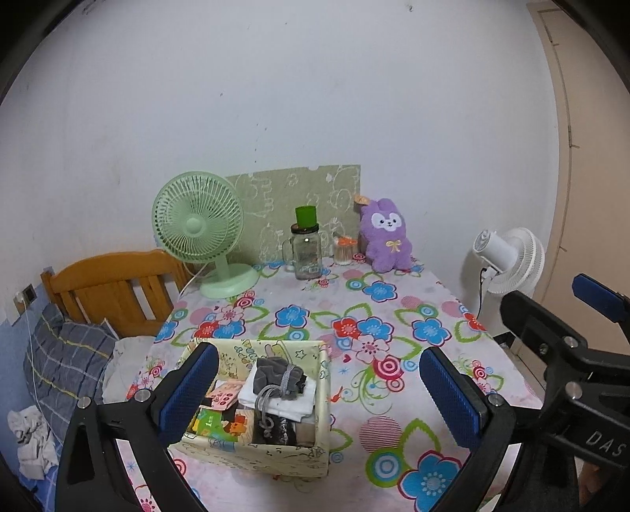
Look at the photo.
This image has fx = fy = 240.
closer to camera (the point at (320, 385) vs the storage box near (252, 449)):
The storage box near (252, 449).
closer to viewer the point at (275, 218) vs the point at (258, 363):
The point at (258, 363).
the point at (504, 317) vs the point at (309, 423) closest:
The point at (504, 317).
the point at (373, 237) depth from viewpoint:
26 inches.
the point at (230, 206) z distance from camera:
19 inches.
